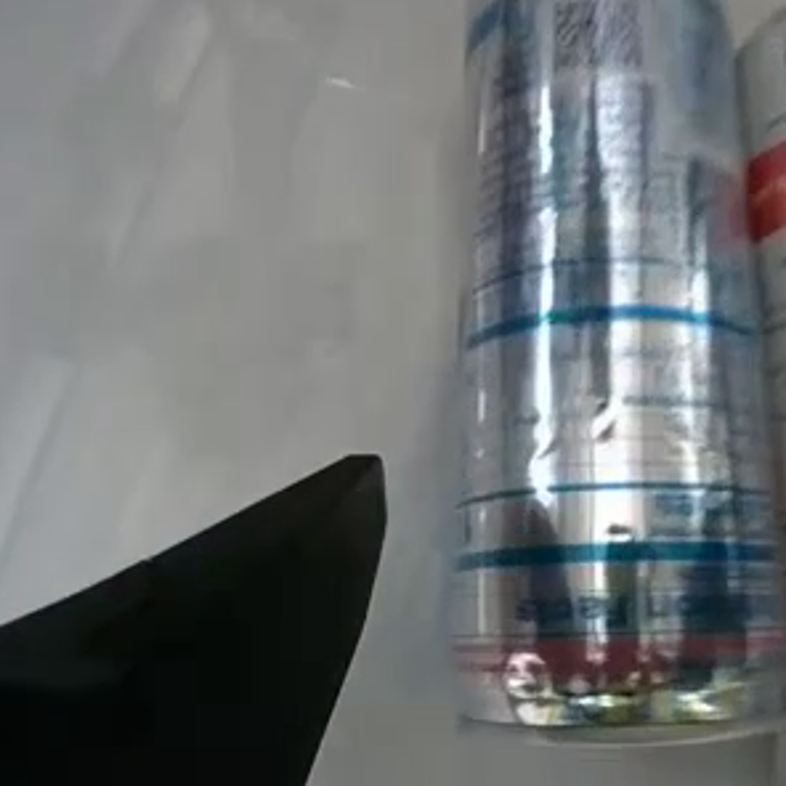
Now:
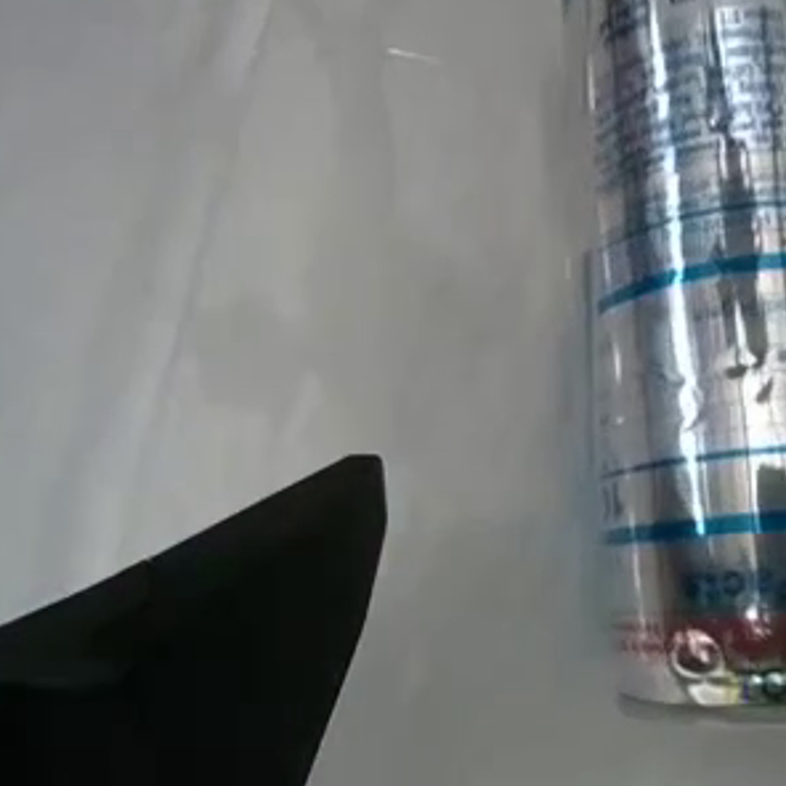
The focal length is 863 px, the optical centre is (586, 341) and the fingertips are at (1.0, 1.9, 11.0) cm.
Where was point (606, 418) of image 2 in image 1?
[467, 448]
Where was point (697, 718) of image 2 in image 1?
[523, 736]
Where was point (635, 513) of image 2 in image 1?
[485, 540]
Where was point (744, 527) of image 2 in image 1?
[580, 557]
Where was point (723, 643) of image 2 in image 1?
[550, 667]
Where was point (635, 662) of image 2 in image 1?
[473, 682]
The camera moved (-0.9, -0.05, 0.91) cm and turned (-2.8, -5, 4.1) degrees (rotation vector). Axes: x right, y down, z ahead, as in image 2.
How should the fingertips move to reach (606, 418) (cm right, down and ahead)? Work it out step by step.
Match in image 1: (467, 448)
Lens distortion: small
With the camera's turn undone = (467, 448) rotated by (2.8, 5, -4.1) degrees = (550, 410)
Parallax in x = 550 - 606 = -56 px
Pixels from centre = 550 - 586 = -36 px
Depth = (focal length × move right - pixels from centre × move ahead) / parallax = (863 × (-0.9) - (-36) × 0.91) / (-56) = (-776.7 - (-32.76)) / (-56) = -743.94 / (-56) = 13.3 cm
Right of the camera = (x - centre x) × depth / focal length = (606 - 586) × 13.3 / 863 = 0.3 cm
Down from the camera = (y - centre y) × depth / focal length = (418 - 341) × 13.3 / 863 = 1.2 cm
From the fingertips = (right, down, depth) - fingertips = (0.3, 1.2, 13.3) - (1.0, 1.9, 11.0) = (-0.7, -0.7, 2.3) cm
Is that point where the fingertips would close? no
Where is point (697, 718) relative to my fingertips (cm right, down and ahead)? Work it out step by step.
Match in image 1: (523, 736)
Lens distortion: small
With the camera's turn undone = (523, 736) rotated by (2.8, 5, -4.1) degrees = (625, 686)
Parallax in x = 625 - 697 = -72 px
Pixels from centre = 625 - 586 = 39 px
Depth = (focal length × move right - pixels from centre × move ahead) / parallax = (863 × (-0.9) - 39 × 0.91) / (-72) = (-776.7 - 35.49) / (-72) = -812.19 / (-72) = 11.3 cm
Right of the camera = (x - centre x) × depth / focal length = (697 - 586) × 11.3 / 863 = 1.5 cm
Down from the camera = (y - centre y) × depth / focal length = (718 - 341) × 11.3 / 863 = 4.9 cm
From the fingertips = (right, down, depth) - fingertips = (1.5, 4.9, 11.3) - (1.0, 1.9, 11.0) = (0.5, 3.0, 0.3) cm
Is that point where the fingertips would close? no
